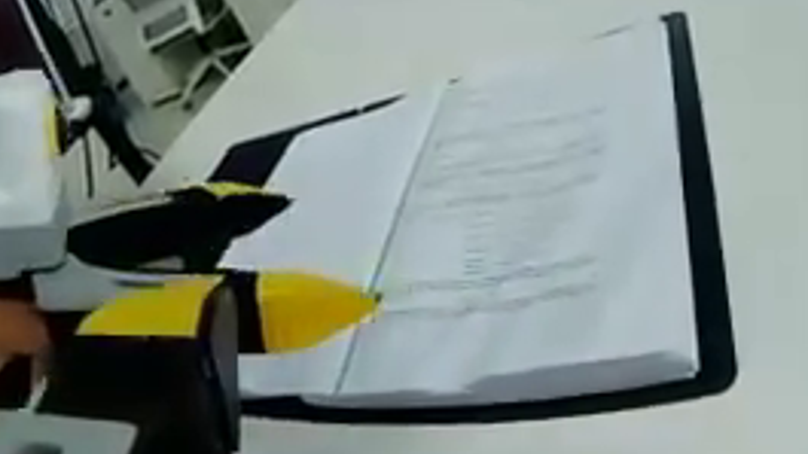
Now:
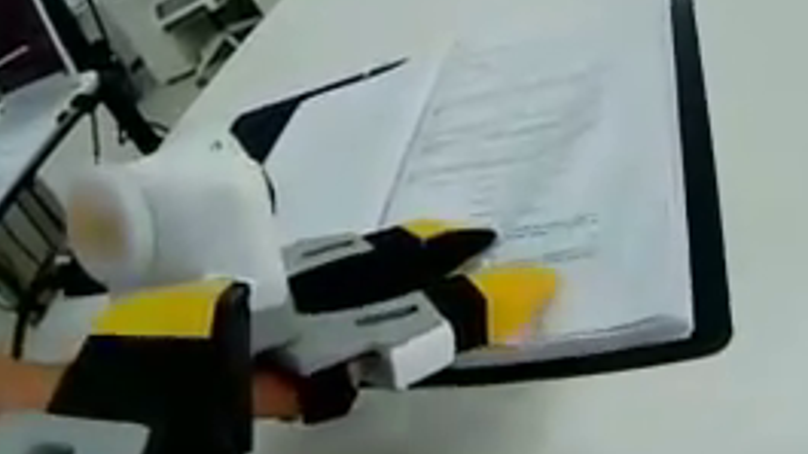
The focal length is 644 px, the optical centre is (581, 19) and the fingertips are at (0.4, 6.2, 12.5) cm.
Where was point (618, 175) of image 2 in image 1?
[619, 214]
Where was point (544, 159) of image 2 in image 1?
[544, 197]
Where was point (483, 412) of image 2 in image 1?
[490, 450]
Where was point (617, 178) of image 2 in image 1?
[618, 217]
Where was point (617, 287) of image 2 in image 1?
[620, 326]
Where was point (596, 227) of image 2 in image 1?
[597, 266]
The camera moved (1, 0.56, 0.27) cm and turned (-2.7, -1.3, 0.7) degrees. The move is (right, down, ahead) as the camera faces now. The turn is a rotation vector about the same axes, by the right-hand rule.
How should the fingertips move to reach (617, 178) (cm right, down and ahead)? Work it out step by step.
In image 1: (618, 217)
Lens distortion: too large to triangulate
Depth ≈ 32.3 cm
Right of the camera = (x - centre x) * depth / focal length = (617 - 581) * 32.3 / 644 = 1.8 cm
Down from the camera = (y - centre y) * depth / focal length = (178 - 19) * 32.3 / 644 = 8.0 cm
Offset = (right, down, depth) - fingertips = (1.8, 8.0, 32.3) - (0.4, 6.2, 12.5) = (1.4, 1.8, 19.8) cm
Between the fingers? no
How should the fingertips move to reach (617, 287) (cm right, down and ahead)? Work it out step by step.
In image 1: (620, 326)
Lens distortion: too large to triangulate
Depth ≈ 26.0 cm
Right of the camera ≈ 1.6 cm
Down from the camera ≈ 11.6 cm
Offset = (right, down, depth) - fingertips = (1.6, 11.6, 26.0) - (0.4, 6.2, 12.5) = (1.2, 5.4, 13.5) cm
Between the fingers? no
